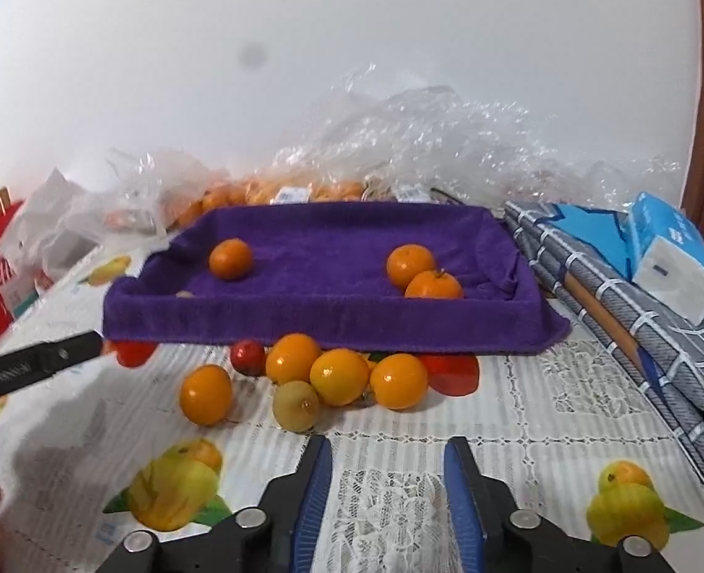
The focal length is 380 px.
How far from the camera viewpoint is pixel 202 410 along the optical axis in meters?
0.196

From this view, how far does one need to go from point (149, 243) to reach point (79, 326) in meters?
0.181

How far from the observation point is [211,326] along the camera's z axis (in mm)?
267

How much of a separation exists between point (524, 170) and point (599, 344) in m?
0.306

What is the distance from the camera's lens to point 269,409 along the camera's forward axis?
0.718 feet

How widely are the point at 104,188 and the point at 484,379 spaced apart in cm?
77.4

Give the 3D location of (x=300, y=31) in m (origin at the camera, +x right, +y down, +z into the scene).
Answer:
(-0.085, -0.387, 0.479)

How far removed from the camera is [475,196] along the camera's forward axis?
1.437 feet

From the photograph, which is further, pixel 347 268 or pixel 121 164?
pixel 121 164

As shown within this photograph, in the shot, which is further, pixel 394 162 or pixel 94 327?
pixel 394 162

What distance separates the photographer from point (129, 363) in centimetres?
26.2

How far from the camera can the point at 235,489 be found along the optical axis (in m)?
0.169

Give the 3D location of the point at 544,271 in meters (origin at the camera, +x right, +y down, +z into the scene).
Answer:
(0.176, -0.019, 0.322)

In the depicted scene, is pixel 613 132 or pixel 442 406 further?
pixel 613 132

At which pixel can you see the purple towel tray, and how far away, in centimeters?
(331,310), 25.2 centimeters

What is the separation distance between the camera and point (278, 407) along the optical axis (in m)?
0.196

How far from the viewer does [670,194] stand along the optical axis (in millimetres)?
462

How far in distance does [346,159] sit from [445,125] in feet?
0.481
